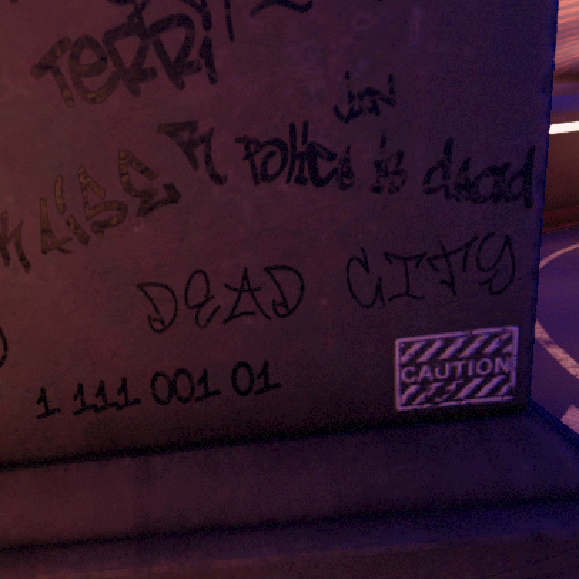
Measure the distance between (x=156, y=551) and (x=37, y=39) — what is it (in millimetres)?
3537

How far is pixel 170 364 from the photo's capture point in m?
3.40

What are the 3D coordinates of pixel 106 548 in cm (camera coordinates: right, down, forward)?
(-139, 196, 311)

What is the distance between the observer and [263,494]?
3359mm

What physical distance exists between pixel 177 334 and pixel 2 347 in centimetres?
137

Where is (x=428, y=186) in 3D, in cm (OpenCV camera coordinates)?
(91, -66, 330)

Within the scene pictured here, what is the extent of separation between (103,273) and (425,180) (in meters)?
2.32

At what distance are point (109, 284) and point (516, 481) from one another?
11.0 feet

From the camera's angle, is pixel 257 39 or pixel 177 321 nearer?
pixel 257 39

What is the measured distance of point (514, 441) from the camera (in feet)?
11.7

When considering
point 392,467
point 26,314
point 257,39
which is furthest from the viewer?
point 392,467

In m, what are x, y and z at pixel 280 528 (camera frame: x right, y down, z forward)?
(-0.07, 1.79, 3.21)

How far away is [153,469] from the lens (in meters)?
3.45

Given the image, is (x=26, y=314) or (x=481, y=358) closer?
(x=26, y=314)

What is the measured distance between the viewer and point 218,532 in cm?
320

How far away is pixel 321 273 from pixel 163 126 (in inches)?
56.9

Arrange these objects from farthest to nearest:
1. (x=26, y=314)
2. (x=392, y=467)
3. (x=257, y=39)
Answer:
(x=392, y=467) → (x=26, y=314) → (x=257, y=39)

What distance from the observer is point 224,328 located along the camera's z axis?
3378 millimetres

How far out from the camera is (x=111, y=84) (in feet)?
9.87

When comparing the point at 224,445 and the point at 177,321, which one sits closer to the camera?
the point at 177,321

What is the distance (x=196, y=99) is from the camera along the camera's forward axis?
307cm

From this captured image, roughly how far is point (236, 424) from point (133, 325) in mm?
1124

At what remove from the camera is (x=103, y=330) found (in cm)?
331
